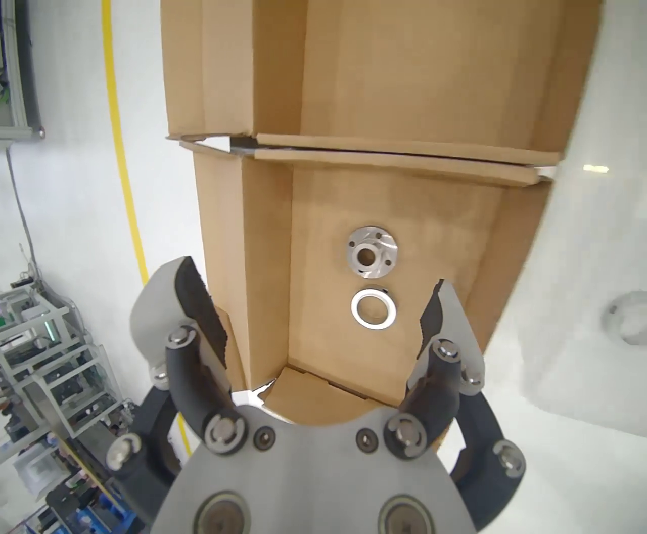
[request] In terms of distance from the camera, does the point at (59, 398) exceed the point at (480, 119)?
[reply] Yes
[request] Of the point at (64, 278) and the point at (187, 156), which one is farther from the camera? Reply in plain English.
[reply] Between the point at (187, 156) and the point at (64, 278), the one lying at greater depth is the point at (64, 278).
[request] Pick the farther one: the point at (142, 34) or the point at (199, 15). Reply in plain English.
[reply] Out of the point at (142, 34) and the point at (199, 15), the one further from the camera is the point at (142, 34).
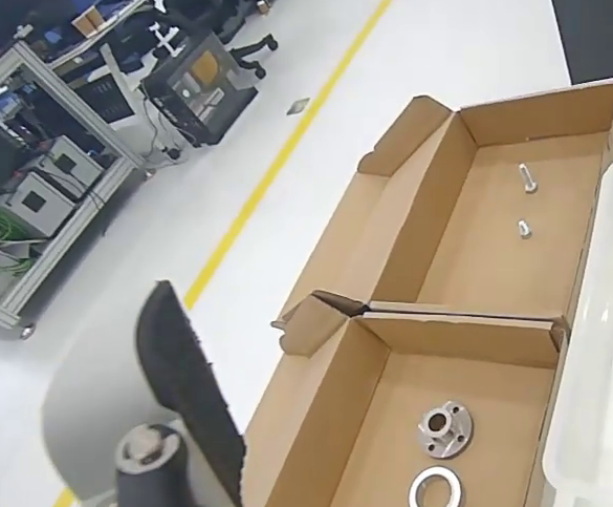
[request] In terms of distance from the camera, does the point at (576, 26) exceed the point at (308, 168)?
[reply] No
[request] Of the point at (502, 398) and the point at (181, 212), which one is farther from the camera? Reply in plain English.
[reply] Between the point at (181, 212) and the point at (502, 398), the one lying at greater depth is the point at (181, 212).
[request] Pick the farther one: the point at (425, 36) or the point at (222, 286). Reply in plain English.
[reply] Out of the point at (425, 36) and the point at (222, 286), the one further from the camera is the point at (425, 36).
